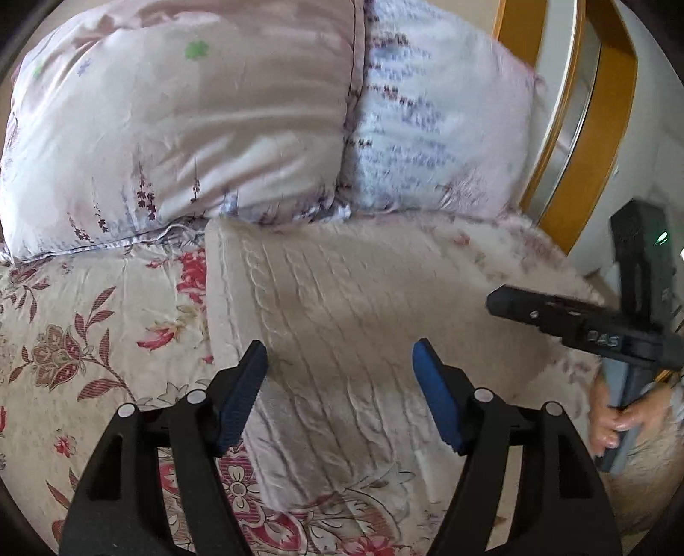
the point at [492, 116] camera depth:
31.6 centimetres.
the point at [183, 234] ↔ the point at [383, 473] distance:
30.1 centimetres.
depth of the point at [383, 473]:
13.1 centimetres.
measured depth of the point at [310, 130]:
26.4 centimetres.
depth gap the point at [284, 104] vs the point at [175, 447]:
18.0 centimetres.
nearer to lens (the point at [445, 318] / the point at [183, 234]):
The point at [445, 318].
